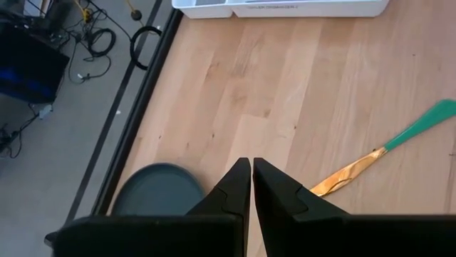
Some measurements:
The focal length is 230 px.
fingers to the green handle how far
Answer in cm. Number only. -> 32.0
